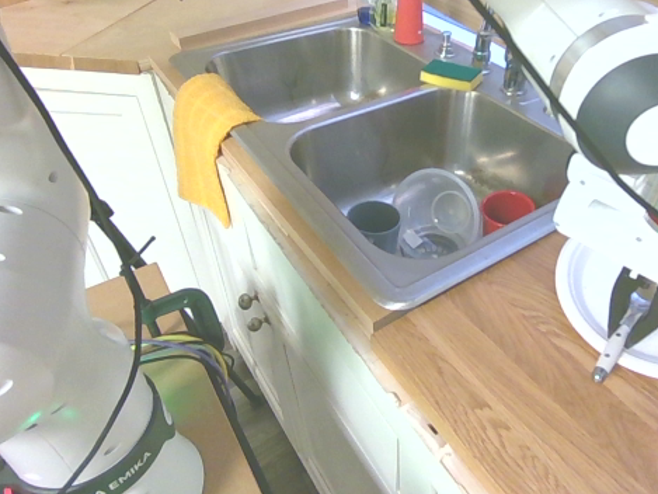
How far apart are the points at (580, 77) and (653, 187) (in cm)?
13.1
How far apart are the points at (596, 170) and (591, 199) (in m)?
0.030
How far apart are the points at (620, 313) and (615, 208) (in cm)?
11.6
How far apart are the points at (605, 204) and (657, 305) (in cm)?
10.5
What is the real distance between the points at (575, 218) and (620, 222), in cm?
4.1
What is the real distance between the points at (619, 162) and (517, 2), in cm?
14.1
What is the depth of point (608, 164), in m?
0.348
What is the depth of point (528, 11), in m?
0.405
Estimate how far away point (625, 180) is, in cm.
45.7
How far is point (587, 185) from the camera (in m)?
0.476
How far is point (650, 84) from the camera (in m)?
0.311
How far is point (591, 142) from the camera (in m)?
0.340
